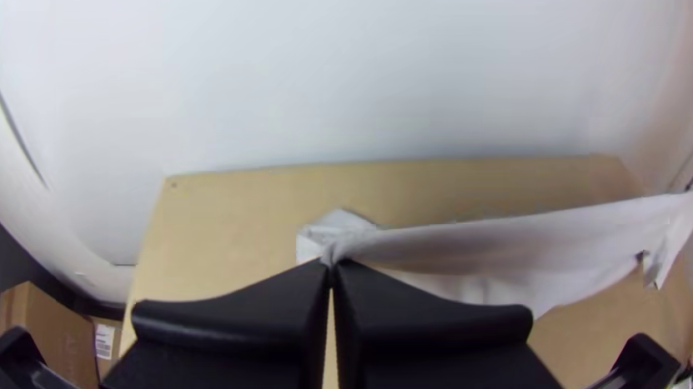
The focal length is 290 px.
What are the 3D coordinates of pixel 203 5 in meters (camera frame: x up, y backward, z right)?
(0.241, -0.274, -0.178)

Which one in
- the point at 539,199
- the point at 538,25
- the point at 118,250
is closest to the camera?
the point at 538,25

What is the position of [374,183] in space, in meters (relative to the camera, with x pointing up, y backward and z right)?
(0.018, -0.470, 0.046)

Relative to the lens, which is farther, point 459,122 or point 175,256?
point 459,122

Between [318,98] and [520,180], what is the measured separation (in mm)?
411

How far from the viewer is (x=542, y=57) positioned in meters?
0.398

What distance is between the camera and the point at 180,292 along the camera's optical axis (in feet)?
1.047

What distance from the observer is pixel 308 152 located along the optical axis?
49.6 cm

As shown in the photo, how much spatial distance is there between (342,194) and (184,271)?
26.3 centimetres

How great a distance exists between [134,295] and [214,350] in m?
0.399

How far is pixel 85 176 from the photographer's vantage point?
0.419 metres

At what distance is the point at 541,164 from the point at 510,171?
111mm

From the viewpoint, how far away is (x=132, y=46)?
280 millimetres

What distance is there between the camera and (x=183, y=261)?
35.0 cm

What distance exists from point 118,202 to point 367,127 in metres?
0.556

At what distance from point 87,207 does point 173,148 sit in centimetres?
34.4

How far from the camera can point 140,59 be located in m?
0.300

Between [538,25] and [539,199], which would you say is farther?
[539,199]

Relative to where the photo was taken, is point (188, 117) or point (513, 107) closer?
point (188, 117)

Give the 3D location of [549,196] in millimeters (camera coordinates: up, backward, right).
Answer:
(-8, -469, 405)

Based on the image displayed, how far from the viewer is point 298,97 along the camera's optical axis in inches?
16.13

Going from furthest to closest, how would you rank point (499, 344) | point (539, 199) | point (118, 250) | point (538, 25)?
point (118, 250) > point (539, 199) > point (538, 25) > point (499, 344)

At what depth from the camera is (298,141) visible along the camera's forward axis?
473 mm
